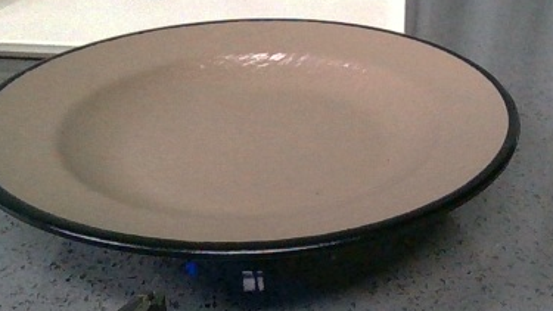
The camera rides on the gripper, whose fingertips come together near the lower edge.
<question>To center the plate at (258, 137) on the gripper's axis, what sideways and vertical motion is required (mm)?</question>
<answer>It's 50 mm left and 54 mm down in the gripper's frame.</answer>
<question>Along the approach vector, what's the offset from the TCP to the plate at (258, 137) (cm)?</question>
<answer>Approx. 17.6 cm.</answer>
